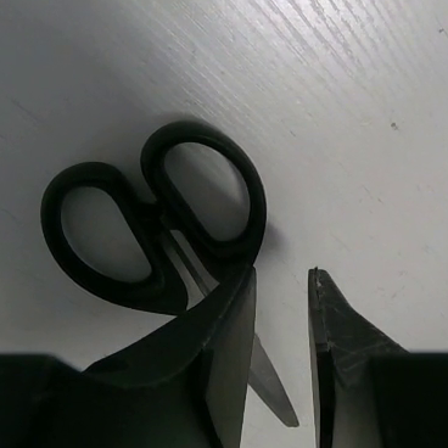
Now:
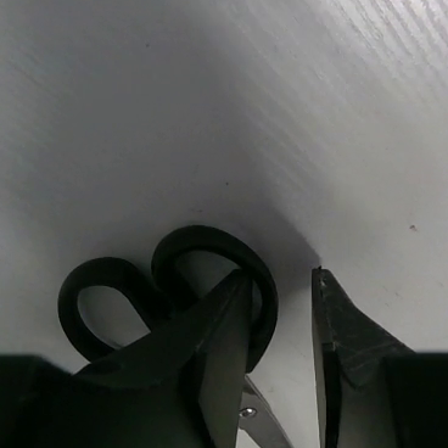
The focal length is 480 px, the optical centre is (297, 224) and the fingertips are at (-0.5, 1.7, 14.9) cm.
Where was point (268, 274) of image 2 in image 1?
[256, 176]
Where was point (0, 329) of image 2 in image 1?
out of view
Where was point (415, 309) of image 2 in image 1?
[396, 217]
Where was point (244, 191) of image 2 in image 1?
[233, 80]
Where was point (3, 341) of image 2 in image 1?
out of view
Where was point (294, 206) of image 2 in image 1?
[283, 97]
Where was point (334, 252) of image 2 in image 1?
[320, 150]
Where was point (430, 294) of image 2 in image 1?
[409, 199]
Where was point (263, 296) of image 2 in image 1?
[251, 199]
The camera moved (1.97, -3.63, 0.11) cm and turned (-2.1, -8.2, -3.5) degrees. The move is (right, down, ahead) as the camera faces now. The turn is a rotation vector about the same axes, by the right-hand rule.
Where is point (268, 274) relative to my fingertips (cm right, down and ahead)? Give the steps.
In image 1: (256, 176)
Lens distortion: small
Without the rotation = (256, 176) rotated by (2.1, 8.2, 3.5) degrees = (328, 158)
Shift in y = 158 - 274 = -116 px
Pixels from centre = 158 - 224 = -66 px
Depth = (focal length * move down - pixels from centre * move ahead) / shift = (480 * (-3.63) - (-66) * 0.11) / (-116) = (-1742.4 - (-7.26)) / (-116) = -1735.14 / (-116) = 15.0 cm
Right of the camera = (x - centre x) * depth / focal length = (268 - 297) * 15.0 / 480 = -0.9 cm
Down from the camera = (y - centre y) * depth / focal length = (274 - 224) * 15.0 / 480 = 1.6 cm
From the fingertips = (right, down, depth) - fingertips = (-0.9, 1.6, 15.0) - (-0.5, 1.7, 14.9) = (-0.4, -0.1, 0.1) cm
Between the fingers? yes
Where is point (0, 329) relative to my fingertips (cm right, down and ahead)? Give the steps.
In image 1: out of view, so can't triangulate
Depth by eye ≈ 14.9 cm
Right of the camera = (x - centre x) * depth / focal length = (0 - 297) * 14.9 / 480 = -9.2 cm
Down from the camera = (y - centre y) * depth / focal length = (329 - 224) * 14.9 / 480 = 3.3 cm
From the fingertips = (right, down, depth) - fingertips = (-9.2, 3.3, 14.9) - (-0.5, 1.7, 14.9) = (-8.7, 1.6, 0.0) cm
Between the fingers? no
